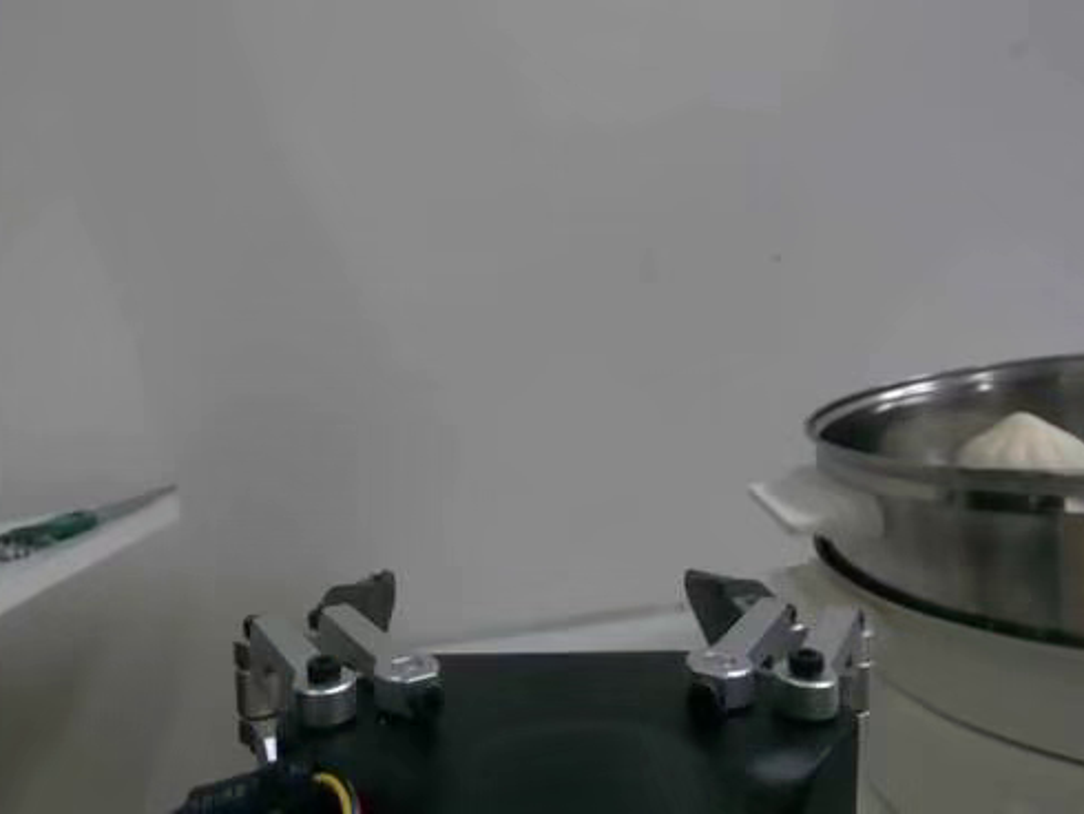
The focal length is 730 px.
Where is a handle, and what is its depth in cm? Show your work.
Location: (815, 507)
Edges: (749, 494), (879, 510)
Size in pixels = √((879 − 749)² + (510 − 494)²) = 131 px
Physical size ≈ 7.2 cm
Depth = focal length × physical size / size in pixels = 730 × 7.2 / 131 = 40.1 cm
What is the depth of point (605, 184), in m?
0.65
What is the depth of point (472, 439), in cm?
69.3
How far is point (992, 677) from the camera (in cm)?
31.8
